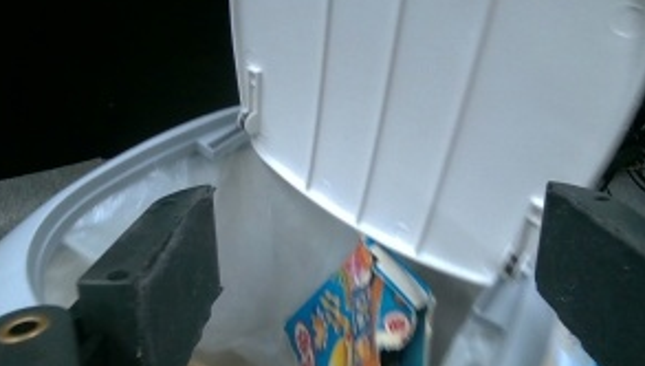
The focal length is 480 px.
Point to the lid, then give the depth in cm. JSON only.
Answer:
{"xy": [432, 69], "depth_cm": 17.5}

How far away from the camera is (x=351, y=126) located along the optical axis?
212 mm

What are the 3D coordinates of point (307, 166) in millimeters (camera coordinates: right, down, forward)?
(-8, -8, 240)

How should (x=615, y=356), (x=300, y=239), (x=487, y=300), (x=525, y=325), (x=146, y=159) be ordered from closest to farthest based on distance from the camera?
(x=615, y=356) → (x=525, y=325) → (x=487, y=300) → (x=146, y=159) → (x=300, y=239)

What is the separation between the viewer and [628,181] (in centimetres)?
163.9

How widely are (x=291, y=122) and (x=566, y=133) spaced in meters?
0.126

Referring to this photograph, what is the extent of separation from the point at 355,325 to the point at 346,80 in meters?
0.120

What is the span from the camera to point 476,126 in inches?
6.80

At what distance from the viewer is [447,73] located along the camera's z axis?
17.1 cm

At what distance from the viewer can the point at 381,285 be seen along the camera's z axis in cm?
21.9

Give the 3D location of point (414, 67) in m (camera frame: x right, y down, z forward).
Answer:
(0.035, -0.044, 0.179)

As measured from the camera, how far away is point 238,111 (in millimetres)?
253

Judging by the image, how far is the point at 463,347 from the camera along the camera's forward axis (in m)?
0.176

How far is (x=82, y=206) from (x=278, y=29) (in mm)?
113

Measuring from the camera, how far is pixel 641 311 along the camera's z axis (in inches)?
2.71

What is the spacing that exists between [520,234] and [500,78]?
59mm

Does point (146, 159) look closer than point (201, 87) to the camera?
Yes

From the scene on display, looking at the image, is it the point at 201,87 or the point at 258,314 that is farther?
the point at 201,87
